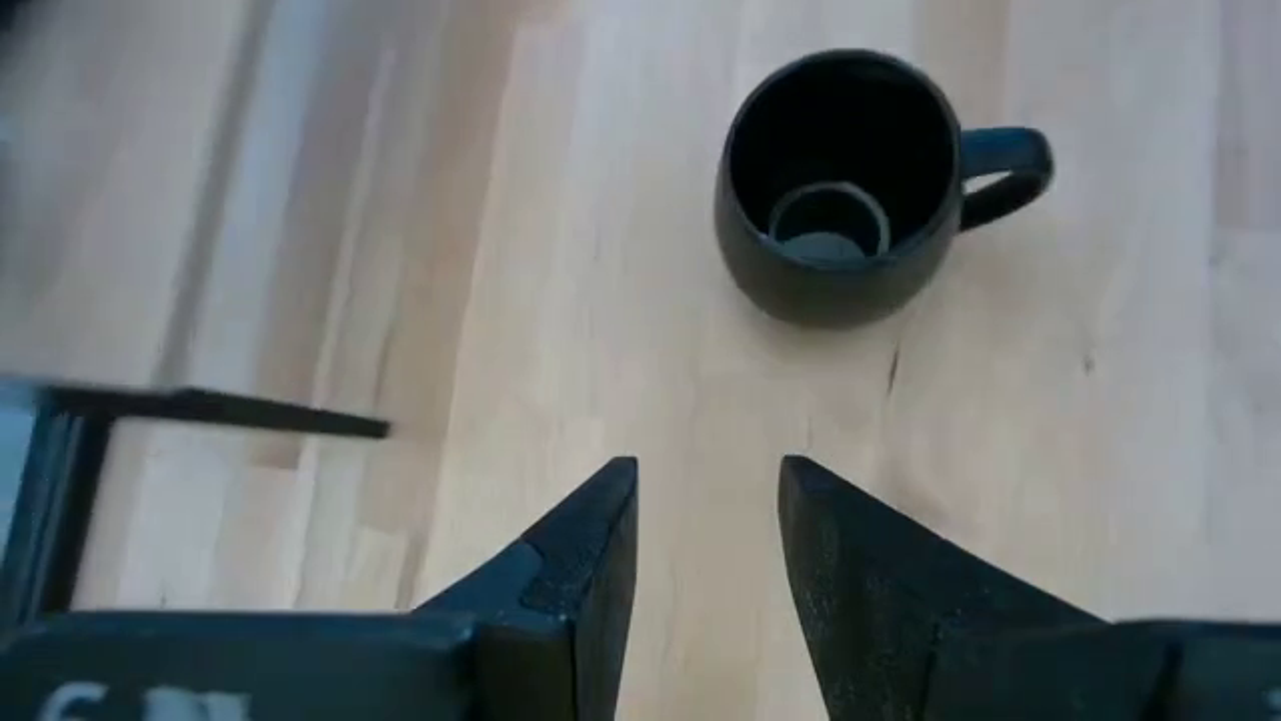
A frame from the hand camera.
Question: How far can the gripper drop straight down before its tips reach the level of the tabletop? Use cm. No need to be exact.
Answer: 23 cm

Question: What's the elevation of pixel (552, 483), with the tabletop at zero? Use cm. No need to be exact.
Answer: 0 cm

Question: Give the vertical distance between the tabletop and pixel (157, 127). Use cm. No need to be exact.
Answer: 15 cm

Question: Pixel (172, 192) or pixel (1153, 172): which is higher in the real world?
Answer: pixel (172, 192)

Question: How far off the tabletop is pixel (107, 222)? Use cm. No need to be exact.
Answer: 15 cm

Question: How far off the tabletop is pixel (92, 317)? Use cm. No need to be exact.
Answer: 15 cm

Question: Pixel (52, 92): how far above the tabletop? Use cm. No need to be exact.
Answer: 15 cm

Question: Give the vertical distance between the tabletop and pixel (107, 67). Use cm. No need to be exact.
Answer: 15 cm

